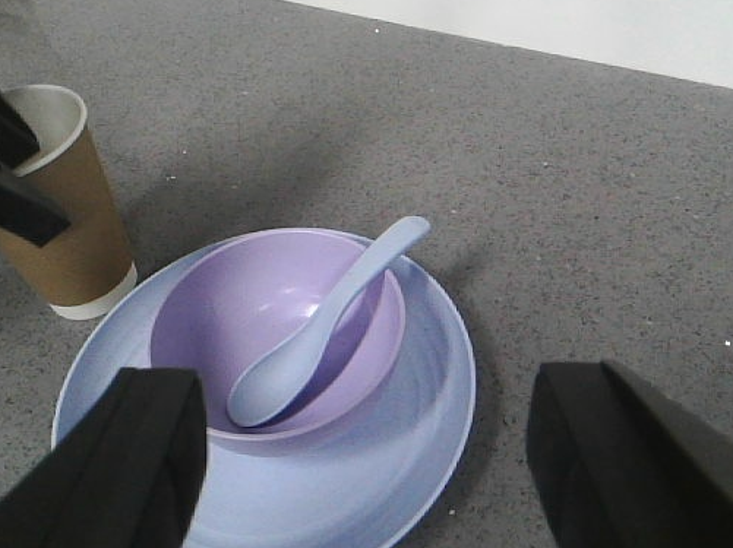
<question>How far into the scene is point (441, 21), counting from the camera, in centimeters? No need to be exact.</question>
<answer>67 centimeters</answer>
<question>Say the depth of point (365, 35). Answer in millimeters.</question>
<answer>682 millimeters</answer>
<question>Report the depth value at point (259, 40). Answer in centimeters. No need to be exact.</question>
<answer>70 centimeters</answer>
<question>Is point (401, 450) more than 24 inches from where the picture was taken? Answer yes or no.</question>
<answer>no</answer>
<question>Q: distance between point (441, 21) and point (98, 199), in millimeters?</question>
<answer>382 millimeters</answer>
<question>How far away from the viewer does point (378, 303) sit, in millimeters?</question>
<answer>410 millimeters</answer>
